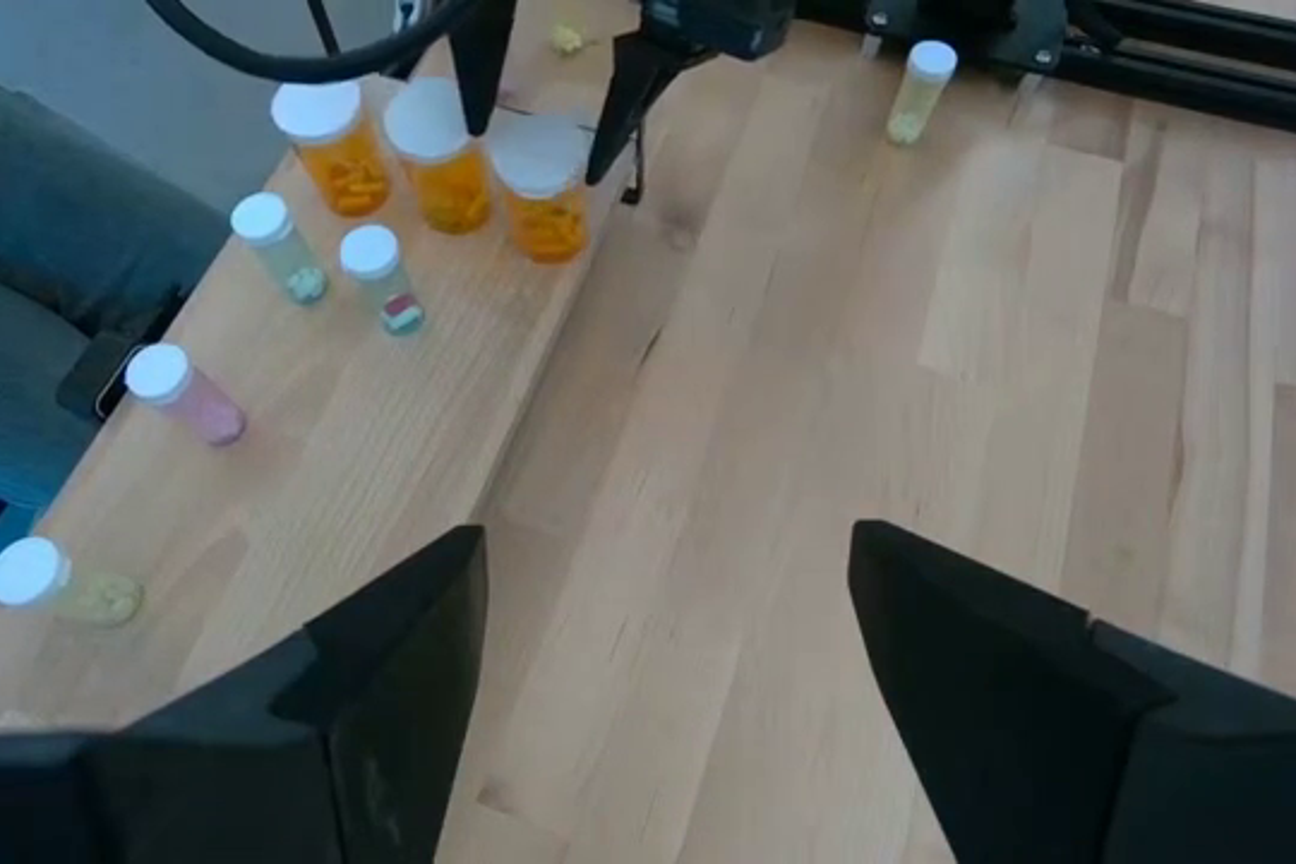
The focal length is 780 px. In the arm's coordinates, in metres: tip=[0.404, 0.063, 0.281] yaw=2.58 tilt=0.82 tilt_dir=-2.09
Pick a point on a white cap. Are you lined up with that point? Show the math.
White cap: at (30, 572)
Where the gripper would land if lowered straight down: (660, 737)
Offset right in the picture ≈ -0.246 m
Offset up in the picture ≈ 0.049 m
Picture right, in the arm's axes = (cos(yaw), sin(yaw)) = (cos(2.58), sin(2.58)) = (-0.846, 0.533)
Picture up, in the arm's axes = (-sin(yaw), cos(yaw)) = (-0.533, -0.846)
Move = offset right × picture right + offset up × picture up = -0.246 × (-0.846, 0.533) + 0.049 × (-0.533, -0.846) = (0.182, -0.173) m
Goal = tip + move = (0.404, 0.063) + (0.182, -0.173) = (0.586, -0.110) m
Distance to move = √(0.182² + (-0.173)²) = 0.251 m
Lined up (within 0.02 m)? 0.251 ≥ 0.02, so no
